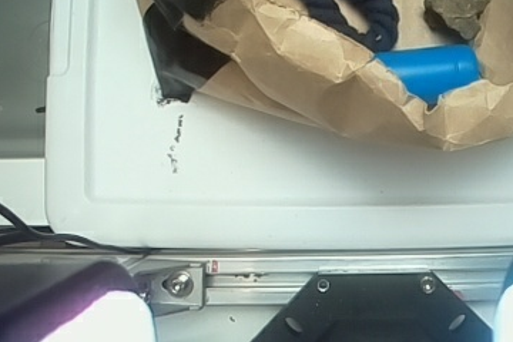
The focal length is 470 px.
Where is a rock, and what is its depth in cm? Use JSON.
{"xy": [455, 10], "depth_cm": 28.5}
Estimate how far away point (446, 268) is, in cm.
27.4
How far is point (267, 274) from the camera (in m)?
0.277
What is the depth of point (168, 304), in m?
0.276
